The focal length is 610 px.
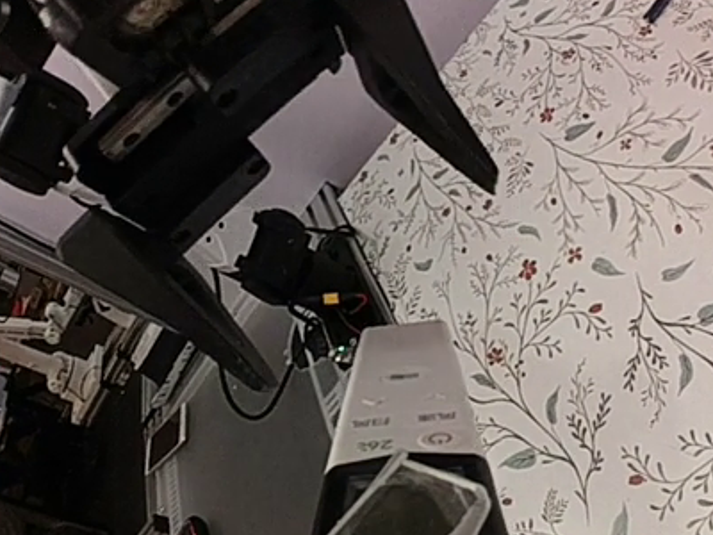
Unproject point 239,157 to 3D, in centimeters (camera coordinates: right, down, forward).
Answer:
(-4.4, -4.1, 22.4)

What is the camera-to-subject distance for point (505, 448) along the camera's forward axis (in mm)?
433

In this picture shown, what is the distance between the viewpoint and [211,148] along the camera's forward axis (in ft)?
0.70

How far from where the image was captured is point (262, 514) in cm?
64.5

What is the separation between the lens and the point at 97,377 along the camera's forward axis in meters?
1.35

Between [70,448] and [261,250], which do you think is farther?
[70,448]

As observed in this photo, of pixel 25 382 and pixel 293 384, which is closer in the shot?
pixel 293 384

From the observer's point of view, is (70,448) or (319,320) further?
(70,448)

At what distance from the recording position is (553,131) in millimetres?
532

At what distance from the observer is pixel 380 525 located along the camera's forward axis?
0.264ft

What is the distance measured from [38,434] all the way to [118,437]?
63.6cm

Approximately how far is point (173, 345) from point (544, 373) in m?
0.74

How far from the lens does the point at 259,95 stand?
215 millimetres

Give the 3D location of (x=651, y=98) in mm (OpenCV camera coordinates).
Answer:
(243, -141, 451)

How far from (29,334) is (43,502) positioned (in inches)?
106.64

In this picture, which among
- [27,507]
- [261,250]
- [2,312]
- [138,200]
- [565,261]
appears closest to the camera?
[138,200]

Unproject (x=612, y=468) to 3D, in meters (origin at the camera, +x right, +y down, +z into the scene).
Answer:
(0.164, 0.132, 0.357)

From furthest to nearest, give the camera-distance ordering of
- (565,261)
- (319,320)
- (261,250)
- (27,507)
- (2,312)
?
1. (27,507)
2. (2,312)
3. (319,320)
4. (261,250)
5. (565,261)

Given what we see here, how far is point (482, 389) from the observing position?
0.48 metres

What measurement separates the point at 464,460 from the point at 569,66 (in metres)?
0.54

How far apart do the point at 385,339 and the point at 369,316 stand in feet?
1.50

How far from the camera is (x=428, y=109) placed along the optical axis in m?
0.18

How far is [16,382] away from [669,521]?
14.215ft
